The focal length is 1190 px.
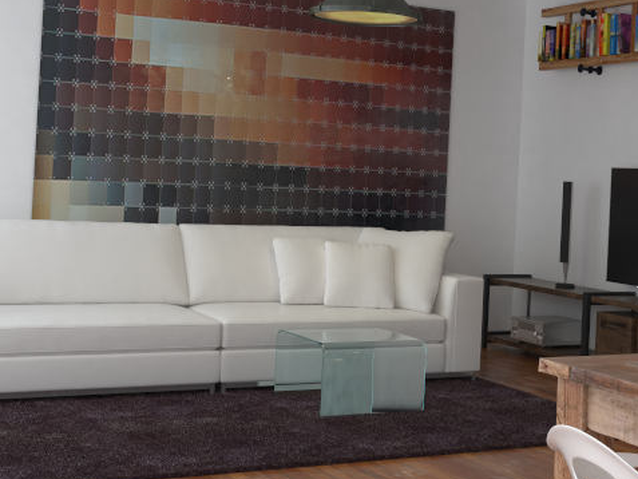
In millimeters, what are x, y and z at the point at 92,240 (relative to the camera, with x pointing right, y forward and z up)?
(-1189, 6457, 3)

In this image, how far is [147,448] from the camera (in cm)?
489

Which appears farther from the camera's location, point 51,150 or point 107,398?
point 51,150

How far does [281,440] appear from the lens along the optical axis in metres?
5.10

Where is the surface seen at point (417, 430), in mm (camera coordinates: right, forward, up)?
(448, 5379, -853)

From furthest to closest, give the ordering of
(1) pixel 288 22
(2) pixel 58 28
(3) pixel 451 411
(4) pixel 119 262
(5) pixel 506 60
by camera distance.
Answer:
(5) pixel 506 60, (1) pixel 288 22, (2) pixel 58 28, (4) pixel 119 262, (3) pixel 451 411

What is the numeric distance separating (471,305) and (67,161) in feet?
8.25

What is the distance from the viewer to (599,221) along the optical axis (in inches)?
298

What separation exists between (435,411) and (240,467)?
1.45 metres

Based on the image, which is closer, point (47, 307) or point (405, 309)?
point (47, 307)

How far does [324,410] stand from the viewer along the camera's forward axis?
18.4ft

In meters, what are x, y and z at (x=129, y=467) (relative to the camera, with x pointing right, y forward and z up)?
(-0.70, 4.58, -0.84)

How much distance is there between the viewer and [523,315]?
8374 mm

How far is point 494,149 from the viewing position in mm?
8352

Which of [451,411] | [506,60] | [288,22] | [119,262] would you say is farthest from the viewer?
[506,60]

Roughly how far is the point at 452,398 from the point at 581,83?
8.76 ft

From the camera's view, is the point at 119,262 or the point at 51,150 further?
the point at 51,150

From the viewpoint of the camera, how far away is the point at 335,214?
310 inches

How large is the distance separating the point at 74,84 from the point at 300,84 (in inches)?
56.6

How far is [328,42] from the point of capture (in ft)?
25.4

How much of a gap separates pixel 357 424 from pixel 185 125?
105 inches

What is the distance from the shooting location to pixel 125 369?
5.89 metres

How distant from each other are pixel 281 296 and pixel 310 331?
662 mm
